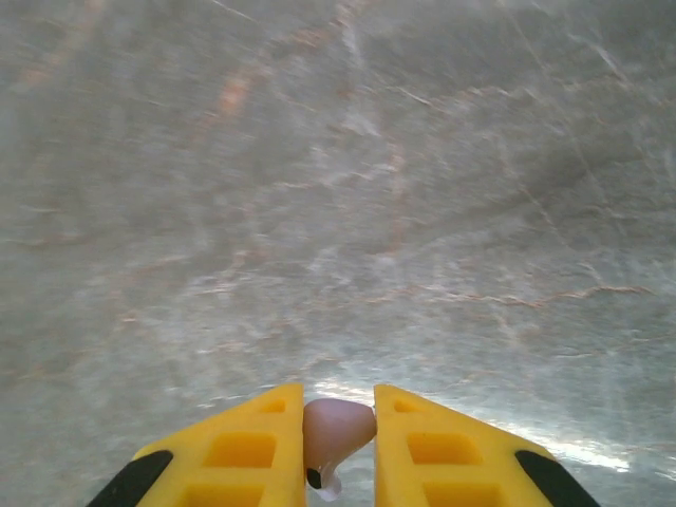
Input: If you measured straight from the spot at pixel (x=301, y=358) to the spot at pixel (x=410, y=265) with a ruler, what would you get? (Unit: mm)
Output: 69 mm
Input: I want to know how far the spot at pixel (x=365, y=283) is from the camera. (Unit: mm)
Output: 167 mm
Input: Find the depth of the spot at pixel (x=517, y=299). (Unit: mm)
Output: 140 mm
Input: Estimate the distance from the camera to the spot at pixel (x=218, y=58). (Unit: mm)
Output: 187 mm
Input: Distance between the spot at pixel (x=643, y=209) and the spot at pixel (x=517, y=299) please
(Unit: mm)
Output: 46 mm
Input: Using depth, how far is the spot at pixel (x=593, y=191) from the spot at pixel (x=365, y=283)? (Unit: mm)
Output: 85 mm
